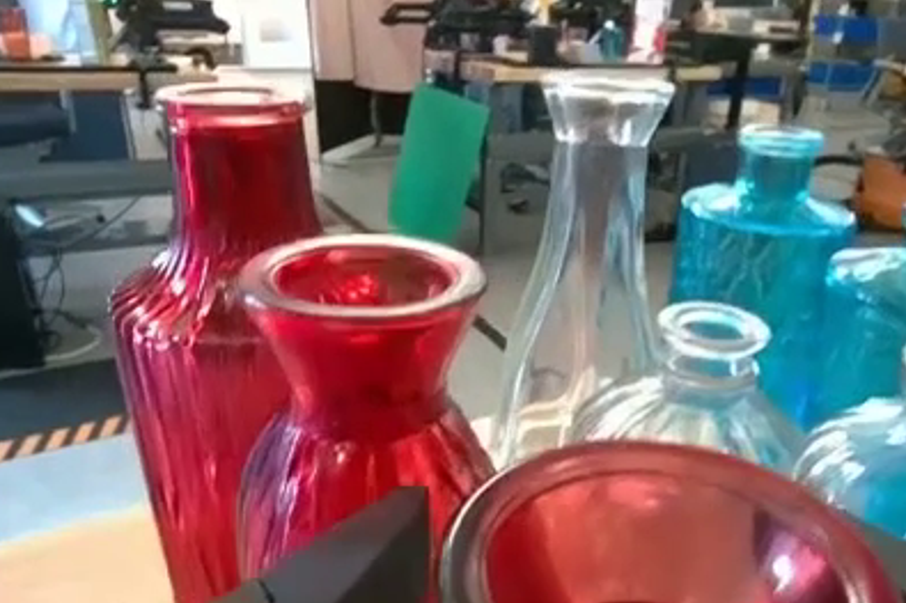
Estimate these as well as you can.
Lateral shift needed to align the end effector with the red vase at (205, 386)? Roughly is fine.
Something like 0.08 m to the left.

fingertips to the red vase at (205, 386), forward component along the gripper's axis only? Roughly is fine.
About 0.04 m along the axis.

